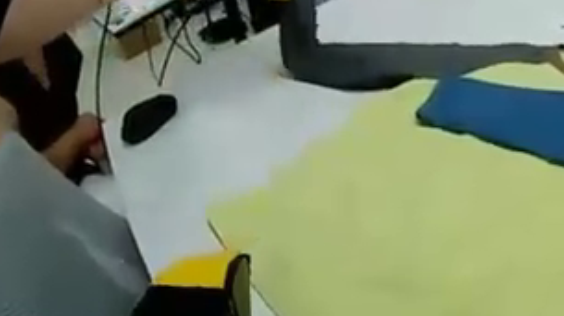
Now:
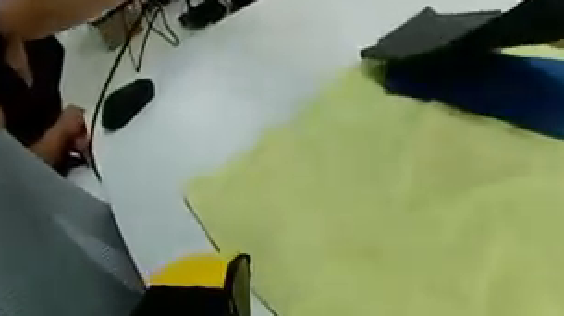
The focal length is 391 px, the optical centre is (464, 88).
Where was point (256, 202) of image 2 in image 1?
[281, 227]
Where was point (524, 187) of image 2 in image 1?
[556, 222]
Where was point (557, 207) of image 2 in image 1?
out of view
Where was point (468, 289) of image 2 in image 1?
out of view
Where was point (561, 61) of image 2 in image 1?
out of view
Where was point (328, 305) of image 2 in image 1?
out of view
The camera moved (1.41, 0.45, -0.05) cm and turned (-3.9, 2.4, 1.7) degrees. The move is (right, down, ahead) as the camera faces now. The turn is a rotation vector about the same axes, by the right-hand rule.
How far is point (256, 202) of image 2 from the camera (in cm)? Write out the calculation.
Match in image 1: (281, 227)
Lens distortion: too large to triangulate
Depth by eye ≈ 27.0 cm
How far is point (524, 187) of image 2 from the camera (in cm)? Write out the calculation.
Match in image 1: (556, 222)
Lens distortion: too large to triangulate
Depth by eye ≈ 27.4 cm
